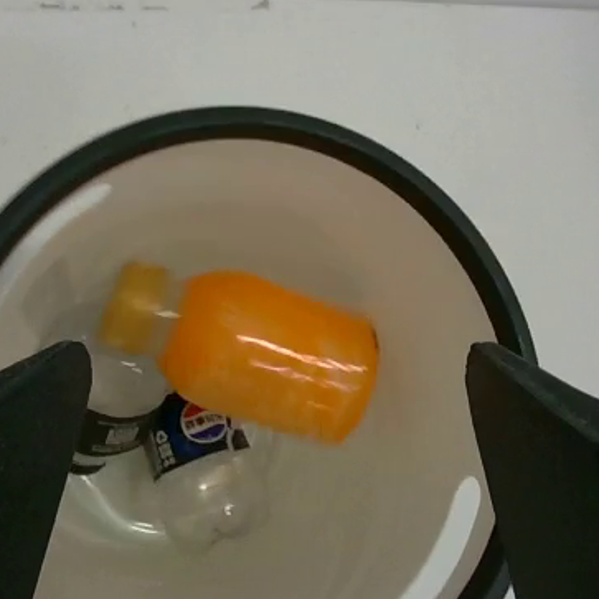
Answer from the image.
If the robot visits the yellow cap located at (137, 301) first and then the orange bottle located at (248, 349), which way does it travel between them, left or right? Right.
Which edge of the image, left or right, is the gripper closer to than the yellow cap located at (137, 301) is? Right.
